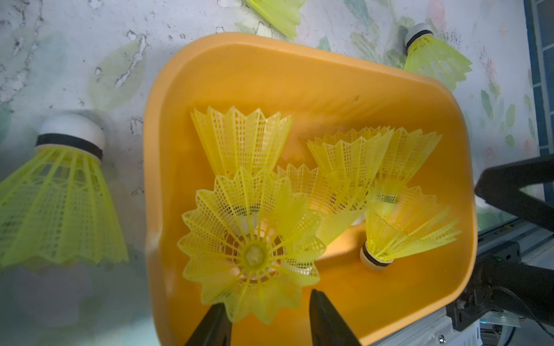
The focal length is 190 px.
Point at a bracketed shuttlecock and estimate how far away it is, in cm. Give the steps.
Position in the image: (243, 141)
Edges: (201, 142), (285, 140)
Size in pixels = √((285 − 201)² + (142 − 140)²) = 84 px
True size ≈ 5.0 cm
Distance from the camera = focal length × true size / size in pixels = 190 × 5.0 / 84 = 11.3 cm
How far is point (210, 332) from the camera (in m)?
0.07
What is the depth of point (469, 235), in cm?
16.2
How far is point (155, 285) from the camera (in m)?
0.07
